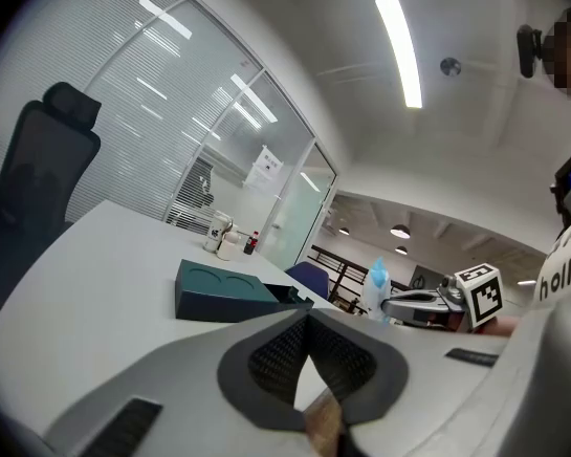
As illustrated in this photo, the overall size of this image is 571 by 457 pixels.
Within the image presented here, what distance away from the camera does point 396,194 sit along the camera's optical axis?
210.6 centimetres

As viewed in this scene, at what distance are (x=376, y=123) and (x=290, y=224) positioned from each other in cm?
269.1

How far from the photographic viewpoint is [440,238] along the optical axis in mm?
4035

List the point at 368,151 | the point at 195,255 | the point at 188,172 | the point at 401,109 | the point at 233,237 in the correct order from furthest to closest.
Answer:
the point at 368,151 > the point at 401,109 > the point at 188,172 > the point at 233,237 > the point at 195,255

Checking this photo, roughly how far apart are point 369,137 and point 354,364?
3.82 meters

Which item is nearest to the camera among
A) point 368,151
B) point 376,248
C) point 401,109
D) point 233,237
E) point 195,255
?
point 195,255

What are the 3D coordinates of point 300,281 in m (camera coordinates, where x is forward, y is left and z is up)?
(1.273, -0.119, -0.444)

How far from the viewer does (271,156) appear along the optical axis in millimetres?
1675

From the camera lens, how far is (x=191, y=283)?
0.952ft

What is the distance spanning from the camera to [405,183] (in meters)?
2.05

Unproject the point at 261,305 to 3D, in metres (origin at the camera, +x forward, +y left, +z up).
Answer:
(0.364, 0.061, -0.189)

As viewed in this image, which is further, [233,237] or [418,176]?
[418,176]

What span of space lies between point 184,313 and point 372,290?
0.34m

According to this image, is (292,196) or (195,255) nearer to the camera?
(195,255)

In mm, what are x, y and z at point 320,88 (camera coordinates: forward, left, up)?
(1774, -446, 1993)

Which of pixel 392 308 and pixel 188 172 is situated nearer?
pixel 392 308

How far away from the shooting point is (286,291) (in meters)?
0.62

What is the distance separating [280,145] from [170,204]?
50.54 inches

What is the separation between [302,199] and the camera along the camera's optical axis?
2.31m

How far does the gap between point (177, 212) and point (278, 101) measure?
4.986 ft

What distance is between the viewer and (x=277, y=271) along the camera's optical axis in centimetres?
92.0

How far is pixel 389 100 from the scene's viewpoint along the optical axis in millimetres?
1893

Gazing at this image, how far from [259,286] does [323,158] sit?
2.42 metres
